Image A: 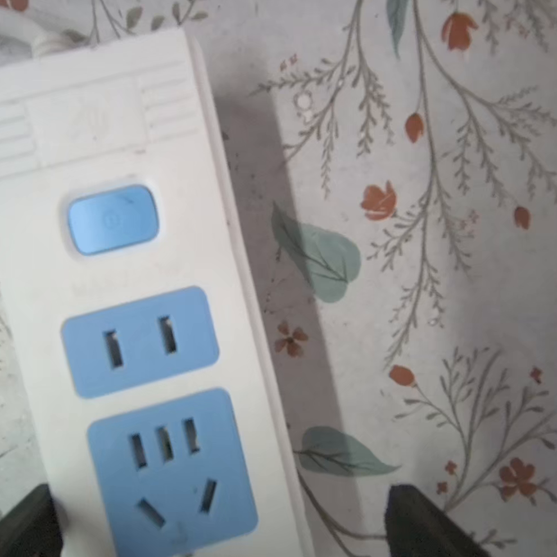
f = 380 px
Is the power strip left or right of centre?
left
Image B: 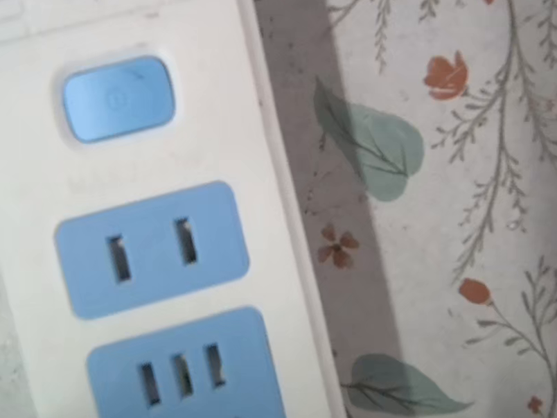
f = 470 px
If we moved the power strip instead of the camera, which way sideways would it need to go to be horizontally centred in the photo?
right
